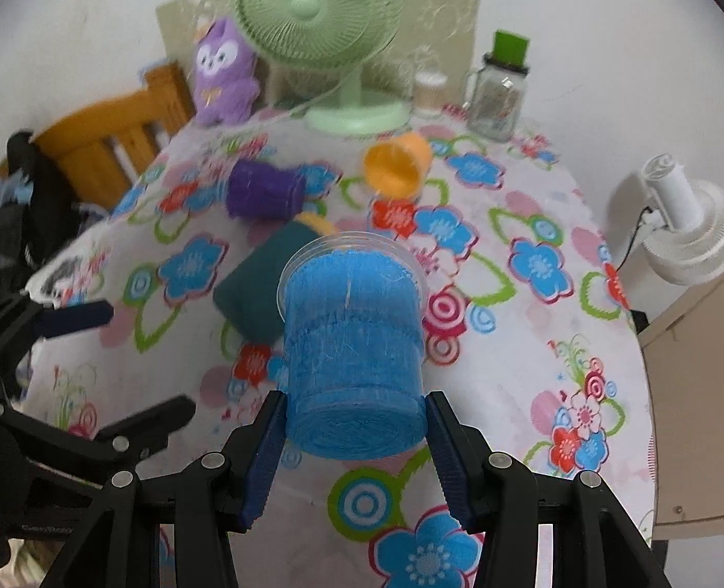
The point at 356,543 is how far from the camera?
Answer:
That's 6.8 inches.
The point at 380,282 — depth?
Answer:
Approximately 5.1 inches.
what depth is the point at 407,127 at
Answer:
It's roughly 18.3 inches from the lens.
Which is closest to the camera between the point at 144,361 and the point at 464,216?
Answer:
Looks like the point at 144,361.
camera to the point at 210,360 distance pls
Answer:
Depth: 9.9 inches.
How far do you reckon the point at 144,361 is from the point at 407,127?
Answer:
Roughly 19.1 inches in a straight line.
